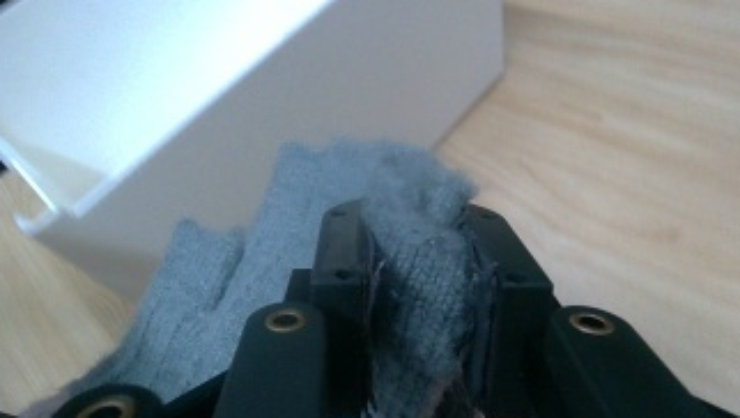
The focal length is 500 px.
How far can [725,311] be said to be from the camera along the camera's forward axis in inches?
9.51

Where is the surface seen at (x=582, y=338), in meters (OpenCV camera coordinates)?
(0.028, 0.017, 0.067)

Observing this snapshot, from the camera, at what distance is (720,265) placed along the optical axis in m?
0.255

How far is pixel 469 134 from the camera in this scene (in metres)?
0.346

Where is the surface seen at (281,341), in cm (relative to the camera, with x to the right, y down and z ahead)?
(-1.2, 1.8, 6.6)

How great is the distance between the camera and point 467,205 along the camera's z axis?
118mm

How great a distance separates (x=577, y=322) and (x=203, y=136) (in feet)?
0.553

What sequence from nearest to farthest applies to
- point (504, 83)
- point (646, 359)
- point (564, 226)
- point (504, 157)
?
point (646, 359) < point (564, 226) < point (504, 157) < point (504, 83)

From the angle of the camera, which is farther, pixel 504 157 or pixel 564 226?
pixel 504 157

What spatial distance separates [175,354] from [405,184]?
0.084 m

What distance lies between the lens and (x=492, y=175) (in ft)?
1.053

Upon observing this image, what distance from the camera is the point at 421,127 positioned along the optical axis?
12.58 inches

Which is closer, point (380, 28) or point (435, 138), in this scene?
point (380, 28)

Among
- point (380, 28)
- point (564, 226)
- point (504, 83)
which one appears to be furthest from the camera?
point (504, 83)

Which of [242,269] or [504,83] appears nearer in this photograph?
[242,269]

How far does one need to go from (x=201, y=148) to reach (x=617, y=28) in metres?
0.321

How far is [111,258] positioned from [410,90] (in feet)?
0.594

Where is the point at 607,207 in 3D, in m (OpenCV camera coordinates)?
(0.136, -0.001, 0.289)

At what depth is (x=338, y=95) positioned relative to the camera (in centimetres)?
25.0

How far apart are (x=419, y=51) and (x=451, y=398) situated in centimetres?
22.5

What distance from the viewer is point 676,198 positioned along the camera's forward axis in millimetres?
282

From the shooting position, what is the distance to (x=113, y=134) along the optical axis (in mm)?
380

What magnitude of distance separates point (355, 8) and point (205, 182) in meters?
0.104
